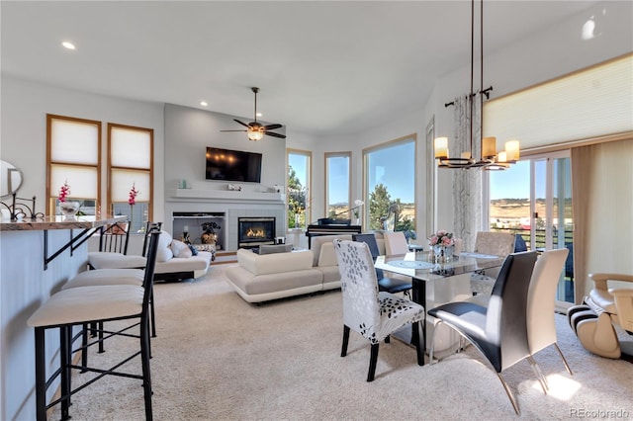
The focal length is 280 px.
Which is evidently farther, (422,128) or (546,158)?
(422,128)

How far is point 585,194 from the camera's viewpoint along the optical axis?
10.1ft

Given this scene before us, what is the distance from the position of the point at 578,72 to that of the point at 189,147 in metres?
6.51

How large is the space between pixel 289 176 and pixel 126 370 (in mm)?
6168

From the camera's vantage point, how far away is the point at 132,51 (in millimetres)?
3850

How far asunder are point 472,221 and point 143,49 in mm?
5155

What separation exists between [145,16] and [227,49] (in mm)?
962

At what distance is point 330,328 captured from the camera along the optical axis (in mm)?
2785

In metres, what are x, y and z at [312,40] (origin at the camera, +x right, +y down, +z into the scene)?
(-0.06, -2.17, 3.52)

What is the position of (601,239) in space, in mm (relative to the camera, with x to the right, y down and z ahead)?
(3079, 315, 2982)

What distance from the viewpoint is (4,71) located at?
177 inches

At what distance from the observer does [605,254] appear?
9.73ft

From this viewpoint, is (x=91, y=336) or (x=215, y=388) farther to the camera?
(x=91, y=336)

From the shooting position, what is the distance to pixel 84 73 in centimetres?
451

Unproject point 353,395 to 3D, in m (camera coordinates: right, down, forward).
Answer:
(0.24, 1.19, 1.78)

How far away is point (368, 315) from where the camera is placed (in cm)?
197

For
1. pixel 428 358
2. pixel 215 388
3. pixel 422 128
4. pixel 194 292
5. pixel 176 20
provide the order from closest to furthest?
pixel 215 388, pixel 428 358, pixel 176 20, pixel 194 292, pixel 422 128

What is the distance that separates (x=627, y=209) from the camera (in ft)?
9.26

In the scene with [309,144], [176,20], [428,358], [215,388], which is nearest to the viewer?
[215,388]

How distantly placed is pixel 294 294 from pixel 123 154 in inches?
187

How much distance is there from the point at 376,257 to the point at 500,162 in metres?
1.52

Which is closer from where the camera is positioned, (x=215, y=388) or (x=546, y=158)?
(x=215, y=388)

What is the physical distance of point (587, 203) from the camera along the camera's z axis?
3062 mm
